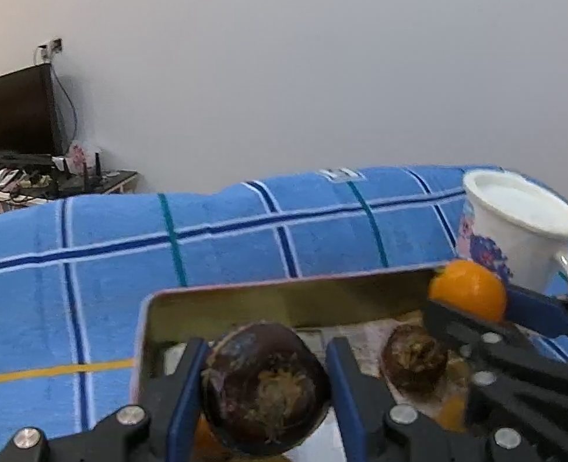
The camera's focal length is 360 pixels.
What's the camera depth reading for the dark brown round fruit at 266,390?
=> 9.3 centimeters.
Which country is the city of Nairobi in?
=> Kenya
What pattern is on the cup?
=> Flowers
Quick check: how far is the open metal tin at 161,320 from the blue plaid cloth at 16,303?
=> 11.2 centimeters.
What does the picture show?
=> A dark gripper holds a dark brown round item over an open box of similar items, with a white floral cup nearby on a blue plaid cloth.
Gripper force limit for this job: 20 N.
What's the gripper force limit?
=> 20 N
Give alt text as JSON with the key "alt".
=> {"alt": "Robot gripper holding a dark round item above an open box on a checked cloth"}
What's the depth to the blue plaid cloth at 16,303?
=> 18.6 centimeters.
